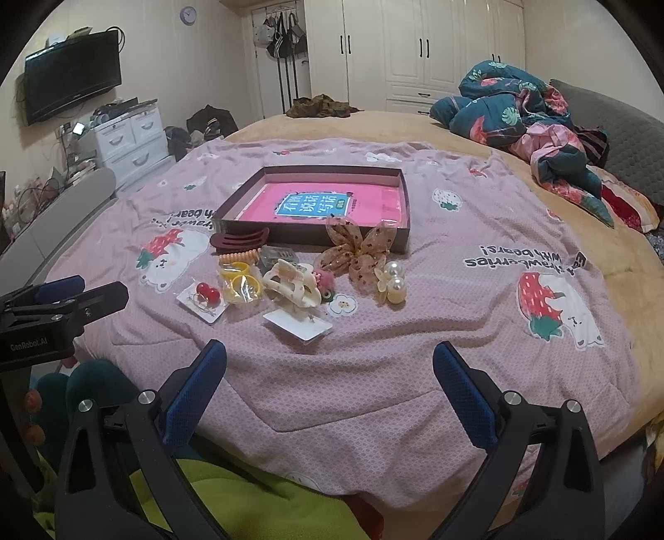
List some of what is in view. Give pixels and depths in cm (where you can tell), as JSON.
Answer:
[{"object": "white card", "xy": [299, 326], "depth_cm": 24.0}, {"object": "crumpled quilt", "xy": [531, 120]}, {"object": "wall TV", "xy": [72, 74]}, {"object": "dotted bow", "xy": [357, 249], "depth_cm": 31.8}]

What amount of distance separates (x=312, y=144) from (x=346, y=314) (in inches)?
24.62

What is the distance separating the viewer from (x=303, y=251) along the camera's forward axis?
351mm

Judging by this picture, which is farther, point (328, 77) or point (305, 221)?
point (328, 77)

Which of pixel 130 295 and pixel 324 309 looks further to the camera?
pixel 130 295

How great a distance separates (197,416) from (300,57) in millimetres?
3585

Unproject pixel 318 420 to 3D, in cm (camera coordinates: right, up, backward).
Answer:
(-0.9, -12.0, -18.3)

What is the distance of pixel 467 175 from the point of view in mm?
501

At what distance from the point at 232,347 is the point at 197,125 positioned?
8.003ft

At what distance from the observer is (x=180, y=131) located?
1497 mm

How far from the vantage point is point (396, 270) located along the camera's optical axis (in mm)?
274

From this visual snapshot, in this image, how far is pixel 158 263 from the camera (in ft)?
1.113

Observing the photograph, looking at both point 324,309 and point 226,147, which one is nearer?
point 324,309

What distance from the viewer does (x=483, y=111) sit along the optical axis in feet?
2.760

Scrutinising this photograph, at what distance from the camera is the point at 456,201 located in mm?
425

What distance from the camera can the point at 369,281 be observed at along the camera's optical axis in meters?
0.285

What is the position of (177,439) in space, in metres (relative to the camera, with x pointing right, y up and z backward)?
(-0.049, -0.053, -0.058)

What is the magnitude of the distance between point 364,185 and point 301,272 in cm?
32.1
